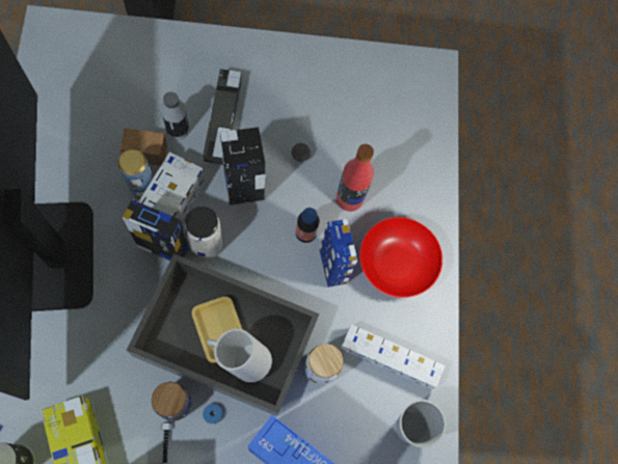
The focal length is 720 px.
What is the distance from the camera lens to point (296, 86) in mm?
1601

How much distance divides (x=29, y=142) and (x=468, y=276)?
157.2cm

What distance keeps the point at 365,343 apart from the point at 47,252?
61.3 centimetres

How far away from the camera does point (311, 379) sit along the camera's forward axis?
1.369 meters

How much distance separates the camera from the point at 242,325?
141.7 centimetres

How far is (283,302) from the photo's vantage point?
4.473 feet

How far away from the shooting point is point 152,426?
1346 millimetres

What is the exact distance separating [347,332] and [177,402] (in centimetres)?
35.4

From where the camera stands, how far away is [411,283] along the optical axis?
1.463 meters

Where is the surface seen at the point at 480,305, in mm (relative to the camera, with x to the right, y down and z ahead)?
(584, 251, 2429)

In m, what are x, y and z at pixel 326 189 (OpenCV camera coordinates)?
(0.037, -0.090, 1.526)

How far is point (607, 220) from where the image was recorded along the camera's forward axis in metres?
2.567

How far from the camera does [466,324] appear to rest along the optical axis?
2405 millimetres

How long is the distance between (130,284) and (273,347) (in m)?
0.308

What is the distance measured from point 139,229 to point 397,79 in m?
0.679

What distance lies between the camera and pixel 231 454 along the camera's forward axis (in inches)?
52.71

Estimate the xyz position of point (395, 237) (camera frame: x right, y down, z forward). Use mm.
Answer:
(179, 11, 1492)
